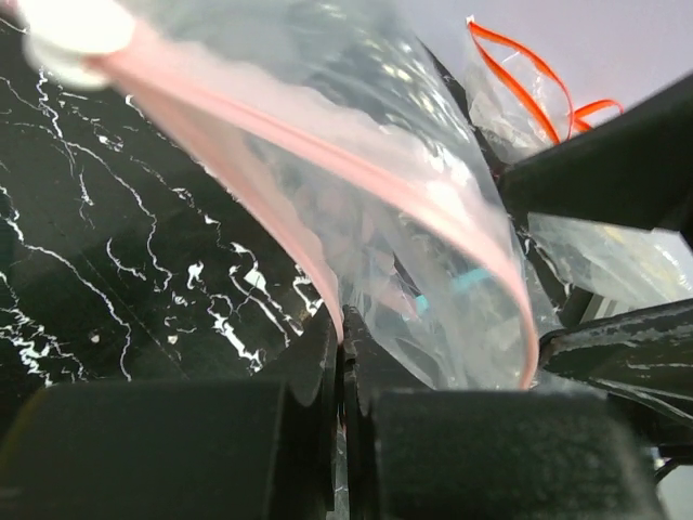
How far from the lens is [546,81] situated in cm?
48.8

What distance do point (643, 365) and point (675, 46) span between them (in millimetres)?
552

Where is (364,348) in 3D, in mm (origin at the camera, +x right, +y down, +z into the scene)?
(4, 20, 102)

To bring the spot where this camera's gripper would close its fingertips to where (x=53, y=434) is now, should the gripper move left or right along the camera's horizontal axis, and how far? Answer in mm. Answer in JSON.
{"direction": "left", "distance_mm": 21}

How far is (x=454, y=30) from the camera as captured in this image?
583 millimetres

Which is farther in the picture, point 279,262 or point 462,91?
point 462,91

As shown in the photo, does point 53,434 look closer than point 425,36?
Yes

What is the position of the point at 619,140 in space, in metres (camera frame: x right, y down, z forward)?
(0.086, -0.039, 0.133)

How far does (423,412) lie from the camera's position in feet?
0.11

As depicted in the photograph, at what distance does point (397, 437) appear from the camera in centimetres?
3.3

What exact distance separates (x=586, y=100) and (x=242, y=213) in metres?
0.48

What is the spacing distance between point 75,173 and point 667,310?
36.7 cm

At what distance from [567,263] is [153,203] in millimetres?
465

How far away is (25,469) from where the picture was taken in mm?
31

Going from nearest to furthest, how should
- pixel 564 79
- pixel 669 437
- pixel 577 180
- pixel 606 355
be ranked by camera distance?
pixel 606 355 < pixel 577 180 < pixel 669 437 < pixel 564 79

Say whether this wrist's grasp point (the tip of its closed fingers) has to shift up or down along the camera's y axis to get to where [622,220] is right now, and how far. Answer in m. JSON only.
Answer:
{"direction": "up", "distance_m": 0.035}

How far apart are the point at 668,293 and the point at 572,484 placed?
53.0 cm

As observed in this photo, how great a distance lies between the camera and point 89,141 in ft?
1.09

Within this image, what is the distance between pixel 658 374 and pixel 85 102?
410 millimetres

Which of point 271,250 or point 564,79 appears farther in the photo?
point 564,79

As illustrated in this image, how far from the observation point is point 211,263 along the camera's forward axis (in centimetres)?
33.8

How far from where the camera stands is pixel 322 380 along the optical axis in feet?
0.27

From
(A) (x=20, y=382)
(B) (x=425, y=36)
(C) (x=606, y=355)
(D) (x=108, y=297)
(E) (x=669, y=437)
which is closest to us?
(C) (x=606, y=355)

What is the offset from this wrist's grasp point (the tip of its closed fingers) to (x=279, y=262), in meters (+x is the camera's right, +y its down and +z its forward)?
(-0.057, -0.020, 0.215)

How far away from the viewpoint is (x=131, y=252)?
314 millimetres

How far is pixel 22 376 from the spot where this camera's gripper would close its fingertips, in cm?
23.4

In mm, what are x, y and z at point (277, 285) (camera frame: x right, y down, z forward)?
(-59, 18, 355)
